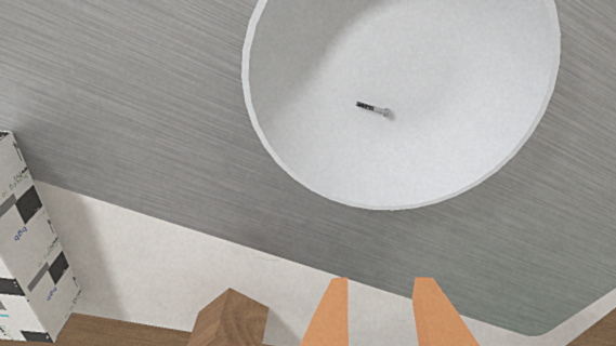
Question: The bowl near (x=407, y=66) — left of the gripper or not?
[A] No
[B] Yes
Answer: A

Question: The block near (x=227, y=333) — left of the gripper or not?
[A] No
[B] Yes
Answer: B

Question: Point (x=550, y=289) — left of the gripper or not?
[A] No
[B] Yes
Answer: A

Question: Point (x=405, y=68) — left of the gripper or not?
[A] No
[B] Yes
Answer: A

